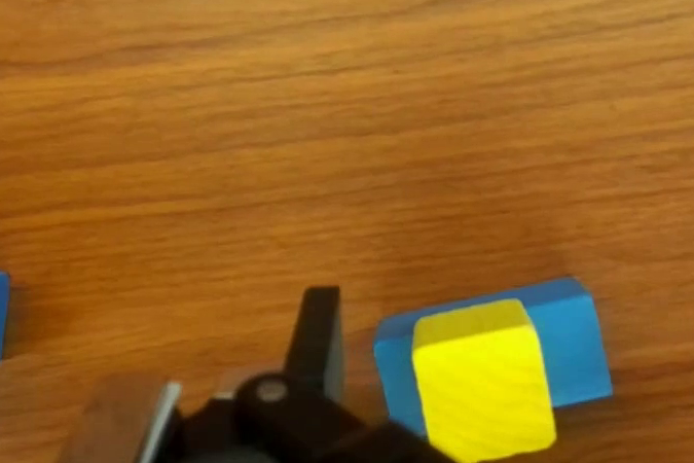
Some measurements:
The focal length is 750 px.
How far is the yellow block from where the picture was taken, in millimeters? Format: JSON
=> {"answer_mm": 172}
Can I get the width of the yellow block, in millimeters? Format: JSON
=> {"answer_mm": 29}
